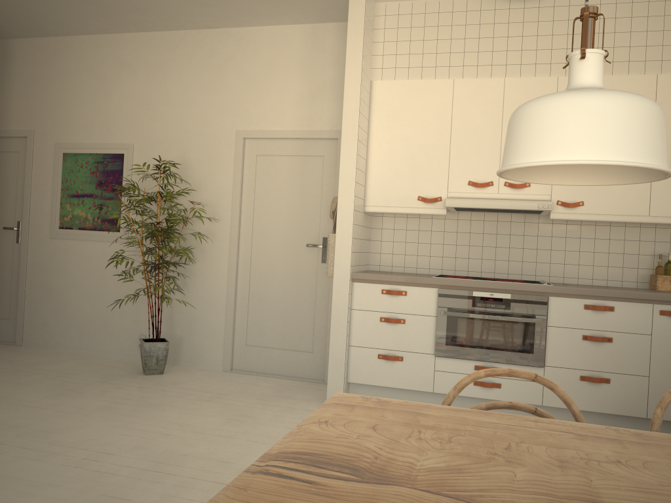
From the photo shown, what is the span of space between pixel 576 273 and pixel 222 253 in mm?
2782

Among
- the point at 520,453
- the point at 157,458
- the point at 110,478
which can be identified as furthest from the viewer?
the point at 157,458

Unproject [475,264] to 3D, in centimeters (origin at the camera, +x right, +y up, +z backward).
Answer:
(105, -13, -435)

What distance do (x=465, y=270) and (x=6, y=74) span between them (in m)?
4.64

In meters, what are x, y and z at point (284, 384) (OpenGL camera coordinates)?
(-0.40, -1.08, -4.57)

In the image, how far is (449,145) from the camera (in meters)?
4.08

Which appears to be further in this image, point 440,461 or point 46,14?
point 46,14

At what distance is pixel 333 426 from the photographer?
111 centimetres

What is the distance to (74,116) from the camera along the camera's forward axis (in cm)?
532

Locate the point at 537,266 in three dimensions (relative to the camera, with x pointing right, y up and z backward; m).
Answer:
(1.47, -0.14, -4.23)

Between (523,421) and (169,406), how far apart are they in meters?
3.04

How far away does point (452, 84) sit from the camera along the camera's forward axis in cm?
408

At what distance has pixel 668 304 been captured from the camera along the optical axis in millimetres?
3510

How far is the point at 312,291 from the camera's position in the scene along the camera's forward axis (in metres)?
4.72

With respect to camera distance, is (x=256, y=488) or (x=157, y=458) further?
(x=157, y=458)

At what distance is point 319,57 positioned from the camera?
4.70m

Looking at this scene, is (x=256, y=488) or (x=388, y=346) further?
(x=388, y=346)

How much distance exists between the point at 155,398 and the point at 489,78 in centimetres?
317

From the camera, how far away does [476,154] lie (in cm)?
403

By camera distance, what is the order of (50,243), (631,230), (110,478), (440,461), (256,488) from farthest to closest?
(50,243) > (631,230) > (110,478) > (440,461) > (256,488)

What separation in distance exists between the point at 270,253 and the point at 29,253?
7.85 ft

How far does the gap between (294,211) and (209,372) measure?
1.51 metres

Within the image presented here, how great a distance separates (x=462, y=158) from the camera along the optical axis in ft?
13.3
